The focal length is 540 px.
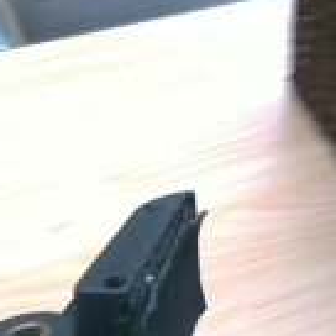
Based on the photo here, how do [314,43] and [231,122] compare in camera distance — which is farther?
[231,122]

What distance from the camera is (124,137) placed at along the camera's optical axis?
36.8cm

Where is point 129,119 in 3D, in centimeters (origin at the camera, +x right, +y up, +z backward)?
(-2.4, 3.2, -38.2)

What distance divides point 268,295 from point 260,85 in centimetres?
18.2

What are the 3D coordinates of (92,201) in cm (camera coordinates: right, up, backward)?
(-4.2, -2.0, -32.8)

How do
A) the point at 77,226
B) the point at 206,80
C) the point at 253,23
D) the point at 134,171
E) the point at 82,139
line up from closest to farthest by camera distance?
the point at 77,226 < the point at 134,171 < the point at 82,139 < the point at 206,80 < the point at 253,23

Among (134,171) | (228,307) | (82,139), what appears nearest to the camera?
(228,307)

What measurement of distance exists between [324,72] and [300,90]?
51 millimetres

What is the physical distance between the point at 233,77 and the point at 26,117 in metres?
0.147

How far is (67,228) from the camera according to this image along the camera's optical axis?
12.41 inches

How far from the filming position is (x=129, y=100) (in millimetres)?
398

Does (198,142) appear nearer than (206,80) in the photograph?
Yes

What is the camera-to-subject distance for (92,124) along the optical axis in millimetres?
382

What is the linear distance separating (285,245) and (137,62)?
0.696 ft

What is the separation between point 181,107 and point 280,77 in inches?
3.08

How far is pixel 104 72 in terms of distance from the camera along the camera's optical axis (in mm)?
428

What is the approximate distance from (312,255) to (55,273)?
0.134m

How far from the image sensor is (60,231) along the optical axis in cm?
31.4

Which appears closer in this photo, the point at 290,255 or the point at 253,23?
the point at 290,255

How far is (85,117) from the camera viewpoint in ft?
1.278

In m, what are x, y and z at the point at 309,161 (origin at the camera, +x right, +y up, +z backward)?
(0.088, 0.004, -0.326)

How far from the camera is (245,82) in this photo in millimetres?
397

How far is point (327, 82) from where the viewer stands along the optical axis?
319mm
